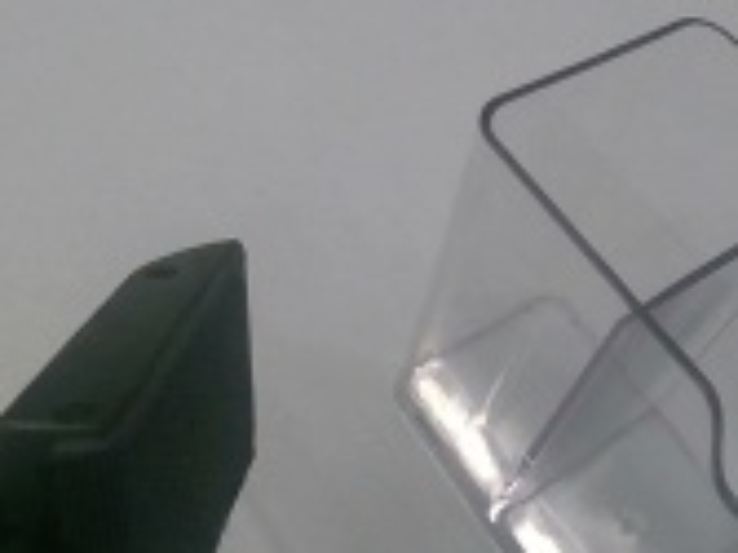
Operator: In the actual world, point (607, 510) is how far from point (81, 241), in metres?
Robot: 0.150 m or so.
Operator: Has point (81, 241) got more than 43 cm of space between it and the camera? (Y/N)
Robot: N
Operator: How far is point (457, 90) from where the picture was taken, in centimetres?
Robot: Maybe 30.5 cm.
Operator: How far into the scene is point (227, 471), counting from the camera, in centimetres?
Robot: I'd estimate 8.8 cm.
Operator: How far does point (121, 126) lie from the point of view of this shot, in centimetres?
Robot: Point (121, 126) sits about 27.7 cm away.
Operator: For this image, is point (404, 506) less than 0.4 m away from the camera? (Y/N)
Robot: Y
